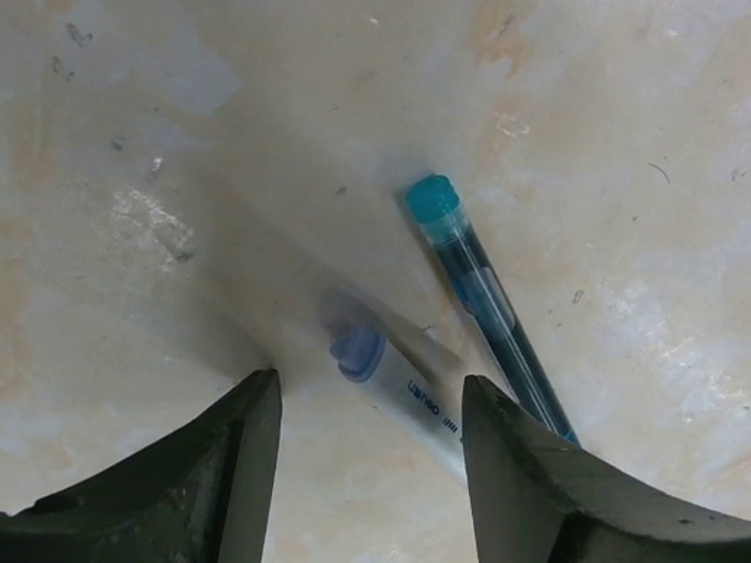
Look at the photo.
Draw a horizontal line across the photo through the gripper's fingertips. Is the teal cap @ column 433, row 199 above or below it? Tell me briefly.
The teal cap @ column 433, row 199 appears above the gripper's fingertips in the photo.
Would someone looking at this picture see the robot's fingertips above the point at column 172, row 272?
No.
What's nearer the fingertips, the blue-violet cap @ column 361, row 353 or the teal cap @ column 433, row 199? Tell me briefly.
My pick is the blue-violet cap.
